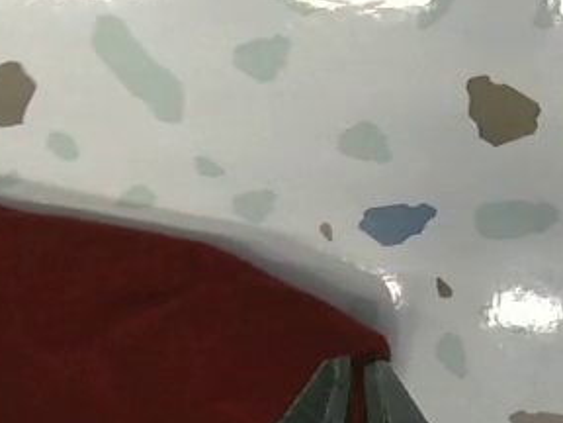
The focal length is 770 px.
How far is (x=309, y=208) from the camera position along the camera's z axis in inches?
8.12

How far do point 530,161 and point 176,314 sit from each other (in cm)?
10.4

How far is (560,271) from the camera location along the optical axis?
0.636ft

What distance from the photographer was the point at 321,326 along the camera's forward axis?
0.679 feet

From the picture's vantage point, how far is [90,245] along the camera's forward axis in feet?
0.72

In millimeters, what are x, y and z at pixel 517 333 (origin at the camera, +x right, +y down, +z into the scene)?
(64, 33, 201)

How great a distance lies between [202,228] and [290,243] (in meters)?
0.03

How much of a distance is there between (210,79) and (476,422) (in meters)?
0.12

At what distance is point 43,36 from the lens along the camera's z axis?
0.21 m

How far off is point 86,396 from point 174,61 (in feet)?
0.33

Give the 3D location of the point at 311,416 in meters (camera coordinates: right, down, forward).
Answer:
(0.004, 0.029, 0.108)

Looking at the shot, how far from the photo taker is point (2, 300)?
23.2 centimetres

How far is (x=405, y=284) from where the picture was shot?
205 mm

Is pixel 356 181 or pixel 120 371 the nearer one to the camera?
pixel 356 181

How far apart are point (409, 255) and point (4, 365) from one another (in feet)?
0.42

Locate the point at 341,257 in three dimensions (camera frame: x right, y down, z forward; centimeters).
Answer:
(1.6, 1.3, 20.8)

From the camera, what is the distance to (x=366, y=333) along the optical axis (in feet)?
0.68

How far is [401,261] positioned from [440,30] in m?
0.06

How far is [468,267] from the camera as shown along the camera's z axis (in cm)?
20.0
